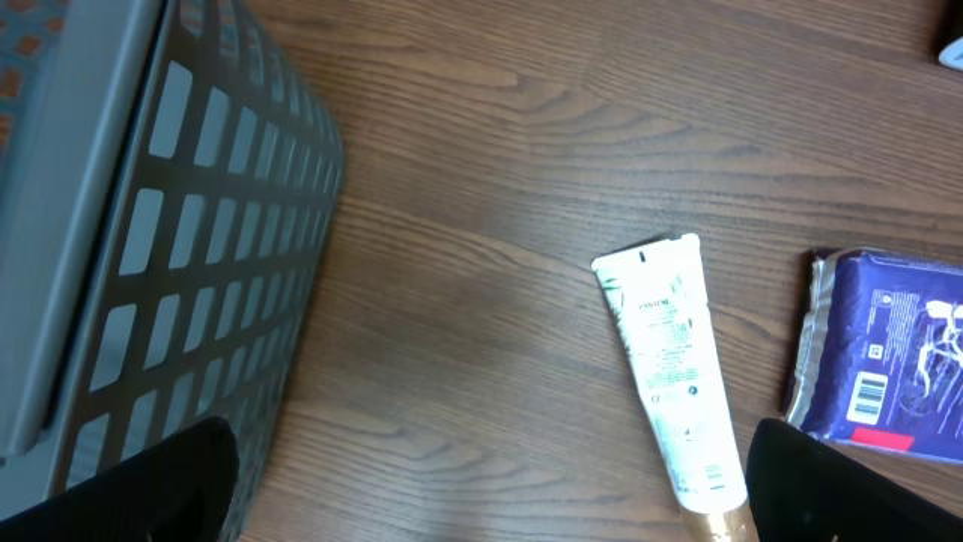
**Question:** For alignment with the grey plastic grid-walled basket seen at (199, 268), what lateral step should the arm take?
**Answer:** 0.105 m to the left

**Question:** Forward distance along the gripper's axis, fingertips to the grey plastic grid-walled basket?
**Answer:** About 0.092 m

